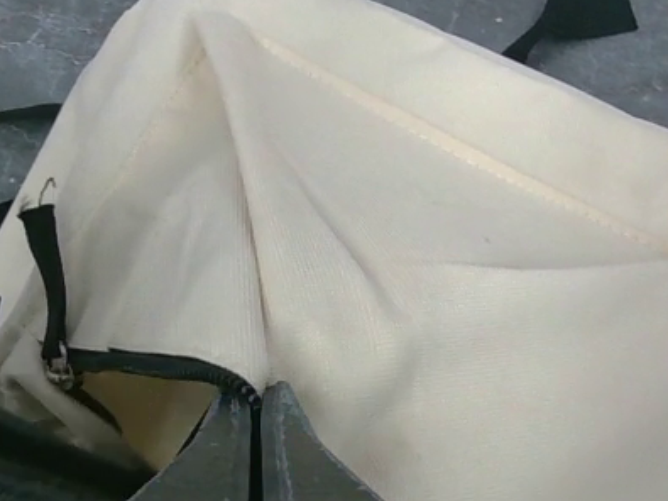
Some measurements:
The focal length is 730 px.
Which is nearest the camera out of the spot at pixel (66, 85) and the spot at pixel (301, 489)? -> The spot at pixel (301, 489) is the nearer one.
At what distance from the camera does the spot at pixel (144, 173) appear? -> Close to 25.8 centimeters.
Is the spot at pixel (334, 418) or is the spot at pixel (543, 136) the farther one from the camera? -> The farther one is the spot at pixel (543, 136).
Distance between the spot at pixel (386, 298) and the spot at pixel (144, 173) please -> About 9.6 centimeters, straight-line.
I'm checking: the spot at pixel (386, 298) further than 60 centimeters from the camera? -> no
I'd like the distance from the camera to the spot at pixel (430, 82). -> That's 29.5 centimeters.
If you stretched a string from the spot at pixel (334, 418) straight to the spot at pixel (66, 85), how long would it be? -> The distance is about 25.4 centimeters.
